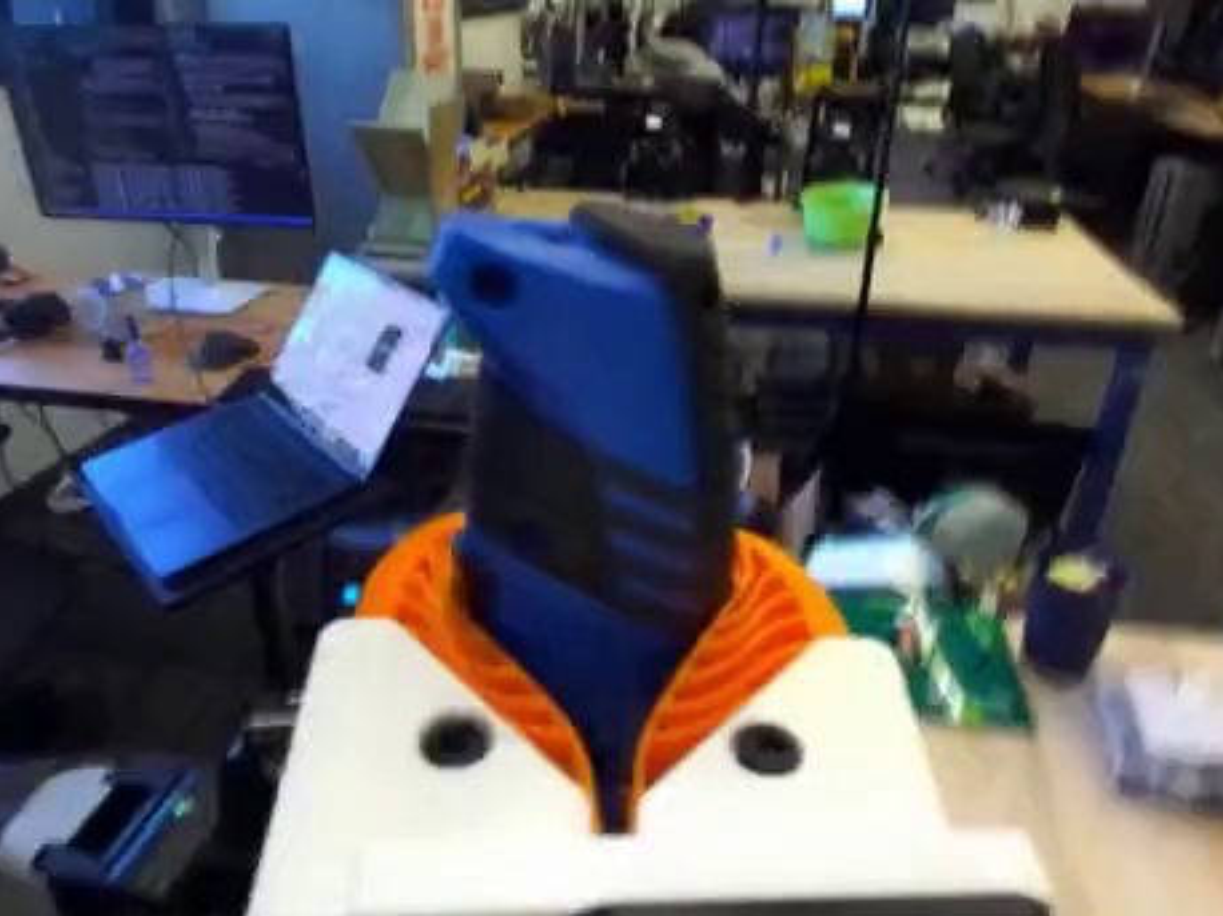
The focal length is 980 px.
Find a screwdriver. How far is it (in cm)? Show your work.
Pixel: (596, 455)
Opposite edges: (464, 531), (735, 507)
Size in the image = √((735 − 464)² + (531 − 507)²) = 272 px
True size ≈ 4.7 cm
Depth = focal length × true size ÷ size in the image = 980 × 4.7 ÷ 272 = 16.9 cm
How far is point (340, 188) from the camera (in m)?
2.652
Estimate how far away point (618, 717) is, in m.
0.169
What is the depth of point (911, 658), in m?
0.817
